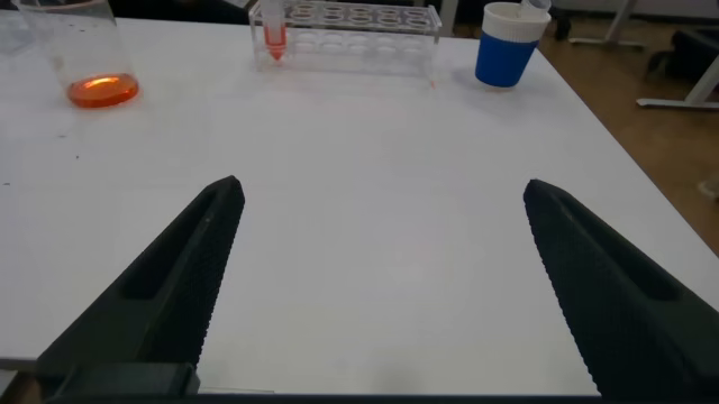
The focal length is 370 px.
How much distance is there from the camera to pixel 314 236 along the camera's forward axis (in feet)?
0.964

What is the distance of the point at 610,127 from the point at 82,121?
2.153m

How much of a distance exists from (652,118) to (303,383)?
7.859ft

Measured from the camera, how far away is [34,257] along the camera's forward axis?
0.264 metres

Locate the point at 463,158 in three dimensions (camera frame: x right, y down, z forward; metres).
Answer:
(0.111, -0.049, 0.378)

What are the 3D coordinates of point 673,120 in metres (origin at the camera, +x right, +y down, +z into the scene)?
(1.678, -0.452, 1.909)

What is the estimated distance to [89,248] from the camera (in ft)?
0.894

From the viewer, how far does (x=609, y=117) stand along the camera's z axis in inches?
74.68

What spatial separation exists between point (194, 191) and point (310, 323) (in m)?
0.167

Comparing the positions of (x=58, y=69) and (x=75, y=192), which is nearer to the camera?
(x=75, y=192)

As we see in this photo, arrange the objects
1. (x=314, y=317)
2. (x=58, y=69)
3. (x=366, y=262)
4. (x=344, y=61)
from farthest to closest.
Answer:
(x=344, y=61)
(x=58, y=69)
(x=366, y=262)
(x=314, y=317)

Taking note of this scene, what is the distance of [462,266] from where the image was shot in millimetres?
281

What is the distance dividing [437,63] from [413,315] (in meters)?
0.412

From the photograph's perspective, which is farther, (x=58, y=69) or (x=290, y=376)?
(x=58, y=69)

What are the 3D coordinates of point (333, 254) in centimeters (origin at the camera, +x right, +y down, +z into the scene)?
(-1.8, 3.7, 28.3)

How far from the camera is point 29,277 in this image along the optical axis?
25.3cm

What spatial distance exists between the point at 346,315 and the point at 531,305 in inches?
5.23

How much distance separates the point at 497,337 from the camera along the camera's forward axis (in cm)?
24.1

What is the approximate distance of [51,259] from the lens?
10.40 inches

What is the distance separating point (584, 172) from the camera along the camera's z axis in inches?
14.69

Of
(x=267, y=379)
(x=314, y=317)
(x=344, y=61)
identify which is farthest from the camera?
(x=344, y=61)

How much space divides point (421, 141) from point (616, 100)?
7.275 ft

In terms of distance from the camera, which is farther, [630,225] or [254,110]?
[254,110]
